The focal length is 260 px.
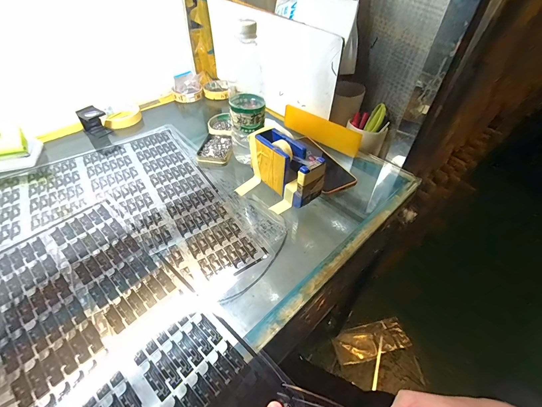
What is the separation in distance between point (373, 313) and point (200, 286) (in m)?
1.058

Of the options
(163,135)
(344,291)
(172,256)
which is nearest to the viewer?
(172,256)

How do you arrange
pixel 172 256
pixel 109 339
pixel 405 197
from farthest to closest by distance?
1. pixel 405 197
2. pixel 172 256
3. pixel 109 339

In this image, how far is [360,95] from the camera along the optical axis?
606 millimetres

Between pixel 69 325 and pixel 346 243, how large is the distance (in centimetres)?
35.3

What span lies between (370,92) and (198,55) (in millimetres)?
502

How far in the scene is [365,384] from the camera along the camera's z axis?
93.2cm

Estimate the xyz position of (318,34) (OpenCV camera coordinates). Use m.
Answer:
(0.088, -0.309, 0.483)

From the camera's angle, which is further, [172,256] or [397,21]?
[397,21]

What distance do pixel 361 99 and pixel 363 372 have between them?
3.046 feet

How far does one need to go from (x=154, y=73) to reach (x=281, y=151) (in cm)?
55.8

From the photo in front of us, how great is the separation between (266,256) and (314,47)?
406 mm

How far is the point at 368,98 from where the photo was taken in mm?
598

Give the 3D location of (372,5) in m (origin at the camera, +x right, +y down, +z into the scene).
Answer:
(0.200, -0.388, 0.517)

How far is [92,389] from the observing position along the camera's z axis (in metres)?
0.249

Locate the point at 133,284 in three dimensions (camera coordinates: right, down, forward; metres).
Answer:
(-0.170, 0.100, 0.326)

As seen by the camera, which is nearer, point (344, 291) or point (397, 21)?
point (397, 21)

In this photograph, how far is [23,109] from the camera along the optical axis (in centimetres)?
62.0

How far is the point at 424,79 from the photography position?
41.5 centimetres

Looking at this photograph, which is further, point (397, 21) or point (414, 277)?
point (414, 277)

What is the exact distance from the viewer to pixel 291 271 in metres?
0.543

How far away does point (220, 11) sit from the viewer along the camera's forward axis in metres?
0.650

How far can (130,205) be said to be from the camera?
0.426 metres
